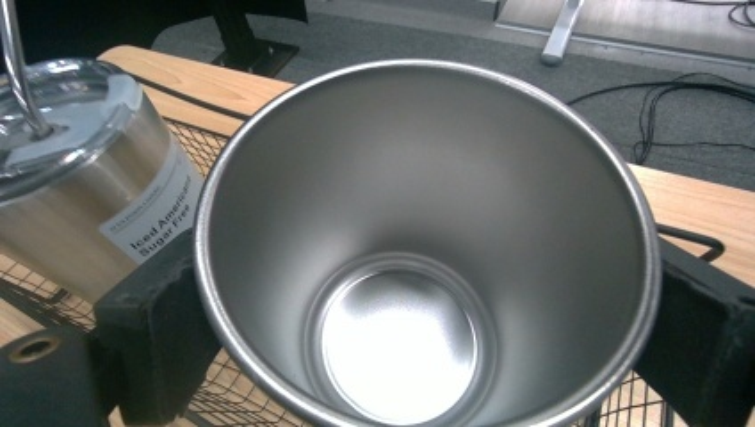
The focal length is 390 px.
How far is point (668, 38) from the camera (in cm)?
142.1
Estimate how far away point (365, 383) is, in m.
0.100
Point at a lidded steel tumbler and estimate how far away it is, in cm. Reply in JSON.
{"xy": [79, 187], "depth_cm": 14.3}
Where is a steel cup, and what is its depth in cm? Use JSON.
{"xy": [419, 249], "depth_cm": 11.6}
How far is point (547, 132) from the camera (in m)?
0.084
